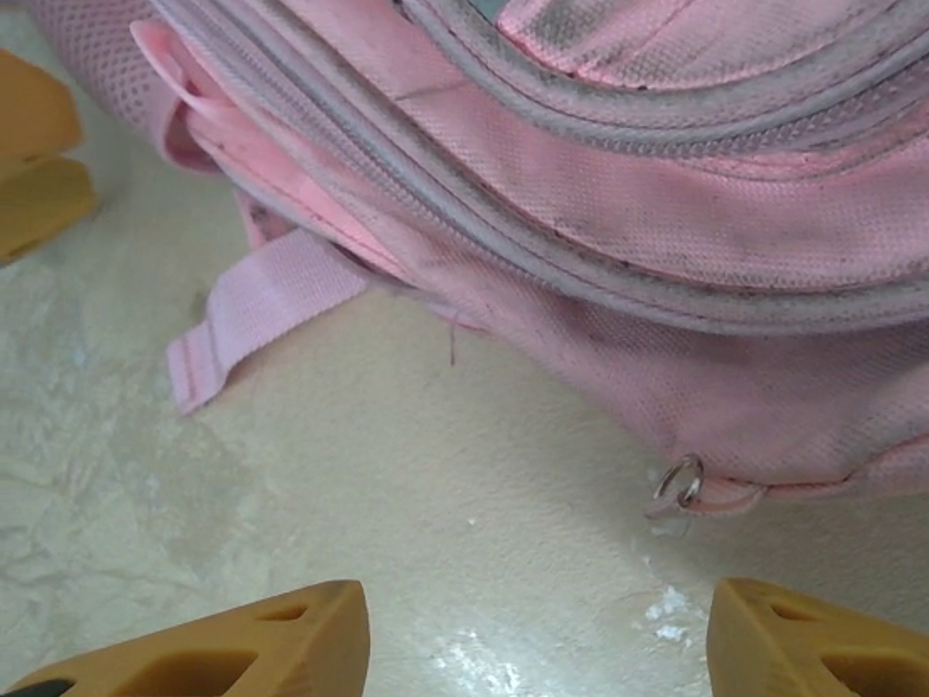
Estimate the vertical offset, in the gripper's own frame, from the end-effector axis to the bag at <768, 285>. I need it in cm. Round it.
up: 4 centimeters
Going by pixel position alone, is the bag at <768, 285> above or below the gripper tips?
above
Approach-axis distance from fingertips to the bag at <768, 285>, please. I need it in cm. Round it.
~3 centimeters
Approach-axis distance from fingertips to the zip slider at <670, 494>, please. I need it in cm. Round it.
~5 centimeters
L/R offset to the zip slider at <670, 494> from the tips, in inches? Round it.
right: 1 inch
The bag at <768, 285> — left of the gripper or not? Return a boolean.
false
